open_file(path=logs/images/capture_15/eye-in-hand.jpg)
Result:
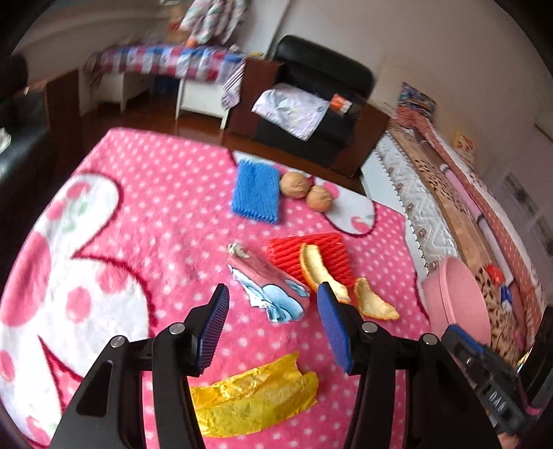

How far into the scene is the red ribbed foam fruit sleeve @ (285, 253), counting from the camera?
20.1 centimetres
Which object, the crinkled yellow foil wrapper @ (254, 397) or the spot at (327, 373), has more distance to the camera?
The spot at (327, 373)
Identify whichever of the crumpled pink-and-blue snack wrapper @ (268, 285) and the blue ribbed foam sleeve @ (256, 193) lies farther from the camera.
The blue ribbed foam sleeve
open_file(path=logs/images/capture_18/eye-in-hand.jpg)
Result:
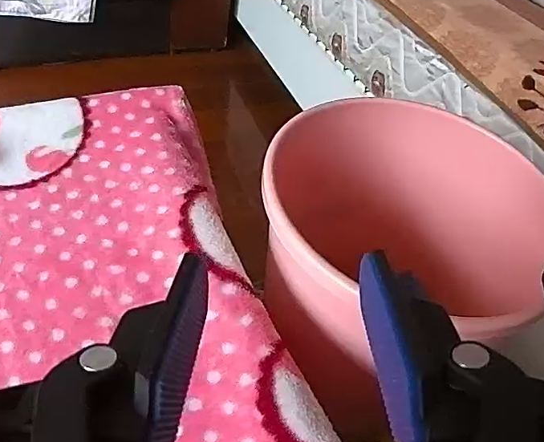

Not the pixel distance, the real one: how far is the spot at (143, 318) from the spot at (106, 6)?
135.7 centimetres
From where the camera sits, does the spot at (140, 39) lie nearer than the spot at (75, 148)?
No
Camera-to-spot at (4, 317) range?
24.7 centimetres
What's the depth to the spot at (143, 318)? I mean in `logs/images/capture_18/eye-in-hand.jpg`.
9.7 centimetres
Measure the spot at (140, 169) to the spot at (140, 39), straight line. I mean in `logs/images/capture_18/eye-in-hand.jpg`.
115.7 centimetres
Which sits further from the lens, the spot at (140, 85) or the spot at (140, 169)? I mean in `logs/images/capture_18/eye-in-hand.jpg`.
The spot at (140, 85)
